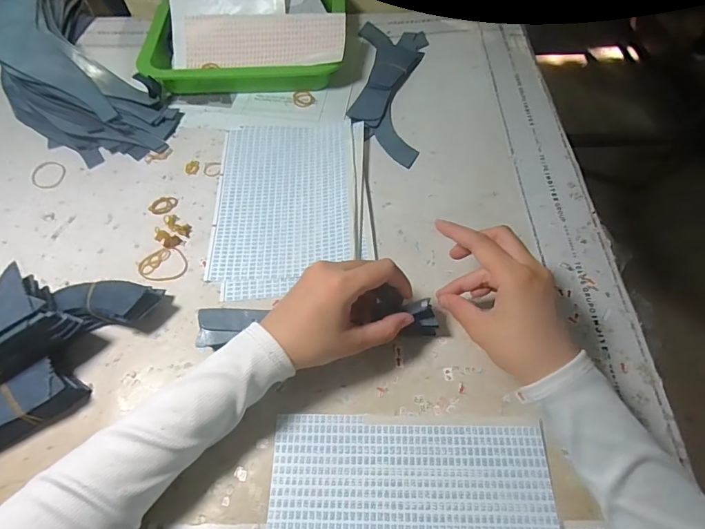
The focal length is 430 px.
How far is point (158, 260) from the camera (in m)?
0.415
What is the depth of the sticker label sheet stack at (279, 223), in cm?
45.5
